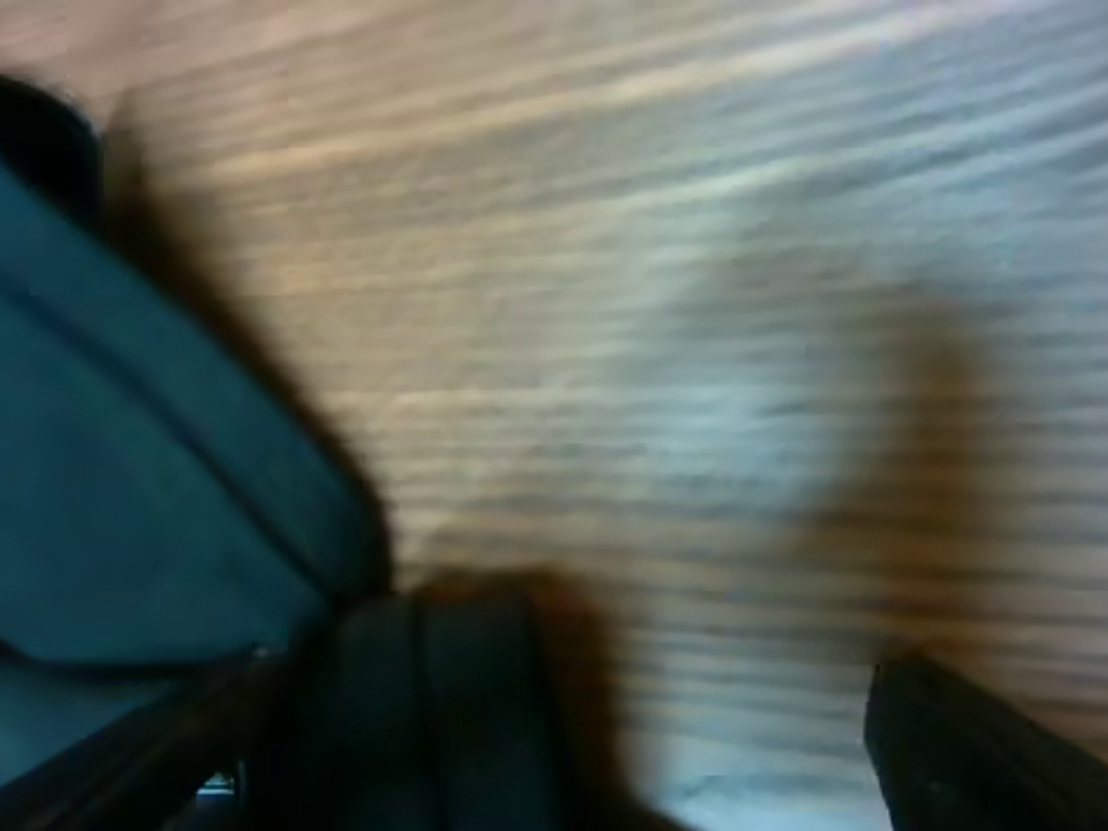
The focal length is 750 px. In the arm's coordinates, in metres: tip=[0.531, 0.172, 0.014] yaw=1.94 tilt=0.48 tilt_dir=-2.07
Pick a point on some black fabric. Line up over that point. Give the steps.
Black fabric: pixel (109, 527)
Spot straight below the gripper: (618, 634)
Error right in the picture ≈ -0.082 m
Error up in the picture ≈ 0.013 m
Picture right, in the arm's axes = (cos(yaw), sin(yaw)) = (cos(1.94), sin(1.94)) = (-0.361, 0.933)
Picture up, in the arm's axes = (-sin(yaw), cos(yaw)) = (-0.933, -0.361)
Move = error right × picture right + error up × picture up = -0.082 × (-0.361, 0.933) + 0.013 × (-0.933, -0.361) = (0.017, -0.081) m
Goal = tip + move = (0.531, 0.172) + (0.017, -0.081) = (0.548, 0.091) m
Length of the move = √(0.017² + (-0.081)²) = 0.083 m
Lined up already (within 0.02 m)? 0.083 ≥ 0.02, so no
